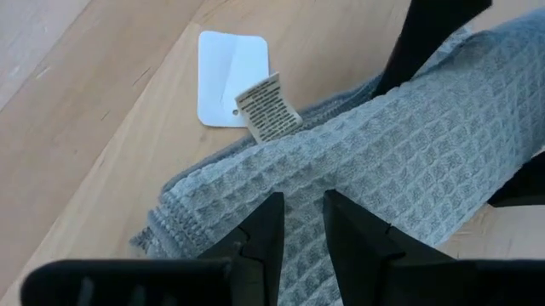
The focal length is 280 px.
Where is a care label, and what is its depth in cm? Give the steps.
Pixel: (267, 106)
Opposite edges: (246, 122), (287, 101)
Apparent size = √((287 - 246)² + (122 - 101)²) = 46 px
Real size ≈ 2.4 cm
Depth = focal length × real size / apparent size = 280 × 2.4 / 46 = 14.6 cm
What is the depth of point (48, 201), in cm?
11.6
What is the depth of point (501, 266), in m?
0.034
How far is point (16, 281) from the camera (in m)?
0.108
